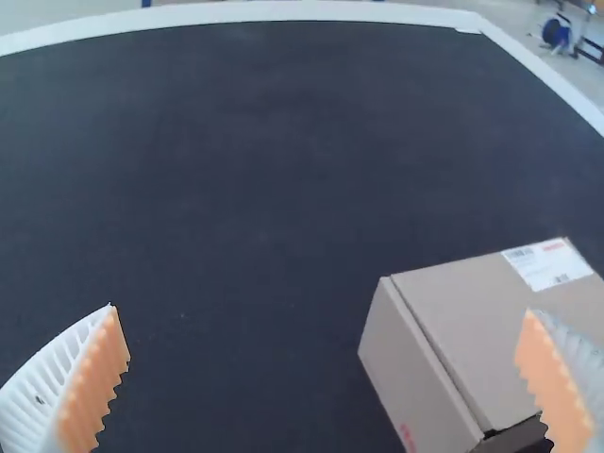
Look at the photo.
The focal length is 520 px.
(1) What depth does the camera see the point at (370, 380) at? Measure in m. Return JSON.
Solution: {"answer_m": 0.369}
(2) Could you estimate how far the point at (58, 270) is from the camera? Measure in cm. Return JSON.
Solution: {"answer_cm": 39.4}
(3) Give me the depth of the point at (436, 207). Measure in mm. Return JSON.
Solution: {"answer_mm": 533}
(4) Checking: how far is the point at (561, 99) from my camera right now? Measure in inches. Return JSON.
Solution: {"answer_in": 32.7}
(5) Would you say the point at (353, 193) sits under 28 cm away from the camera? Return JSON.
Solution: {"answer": false}
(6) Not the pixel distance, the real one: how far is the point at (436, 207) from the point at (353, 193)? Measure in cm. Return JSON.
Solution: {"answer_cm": 8.8}
